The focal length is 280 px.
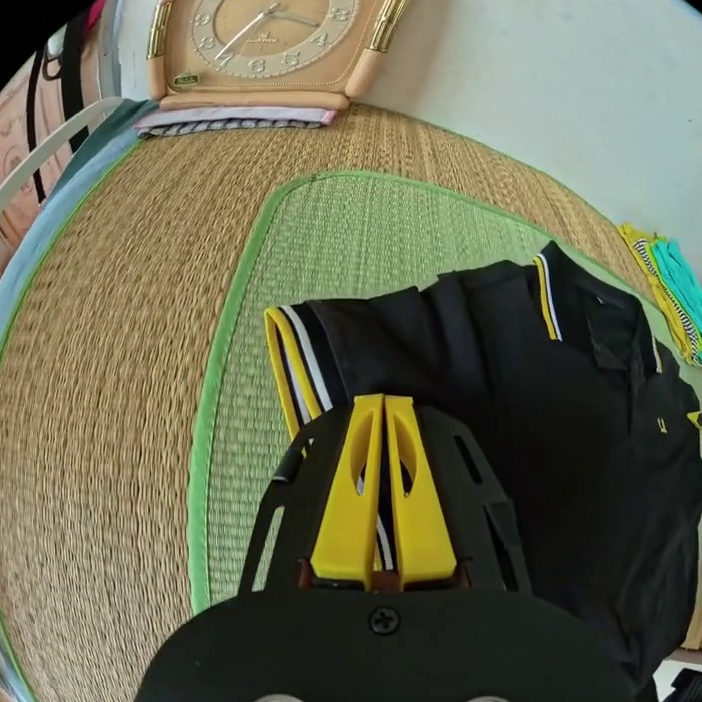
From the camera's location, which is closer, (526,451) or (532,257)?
(526,451)

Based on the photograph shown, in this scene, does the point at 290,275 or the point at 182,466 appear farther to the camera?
the point at 290,275

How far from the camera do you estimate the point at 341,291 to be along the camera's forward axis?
0.912ft

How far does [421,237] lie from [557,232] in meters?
0.350

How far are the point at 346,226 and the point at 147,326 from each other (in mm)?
235

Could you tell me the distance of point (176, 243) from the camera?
27.9 centimetres

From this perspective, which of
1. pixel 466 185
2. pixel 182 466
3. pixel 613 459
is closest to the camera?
pixel 182 466

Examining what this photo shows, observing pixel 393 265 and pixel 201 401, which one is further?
pixel 393 265

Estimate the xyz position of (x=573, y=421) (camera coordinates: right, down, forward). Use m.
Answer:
(0.253, 0.070, 0.249)

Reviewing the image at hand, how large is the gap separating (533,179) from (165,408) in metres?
0.823

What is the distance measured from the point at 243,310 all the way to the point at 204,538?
19.4 centimetres

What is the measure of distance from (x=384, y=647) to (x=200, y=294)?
0.290 meters

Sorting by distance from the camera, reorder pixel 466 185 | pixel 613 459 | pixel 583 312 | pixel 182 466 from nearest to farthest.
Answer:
pixel 182 466, pixel 613 459, pixel 583 312, pixel 466 185

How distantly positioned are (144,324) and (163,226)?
13.8cm

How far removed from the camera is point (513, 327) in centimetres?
28.5

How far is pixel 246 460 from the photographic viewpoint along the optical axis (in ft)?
0.654

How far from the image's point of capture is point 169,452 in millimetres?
192

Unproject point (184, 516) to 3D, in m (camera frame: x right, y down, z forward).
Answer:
(-0.134, 0.119, 0.173)

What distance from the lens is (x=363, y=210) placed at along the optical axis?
0.338 meters

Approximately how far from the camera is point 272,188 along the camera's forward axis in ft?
1.101

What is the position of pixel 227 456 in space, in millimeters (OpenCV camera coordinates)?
(-98, 77, 198)

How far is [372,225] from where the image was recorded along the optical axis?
1.078ft

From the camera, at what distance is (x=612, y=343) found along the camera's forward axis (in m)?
0.314
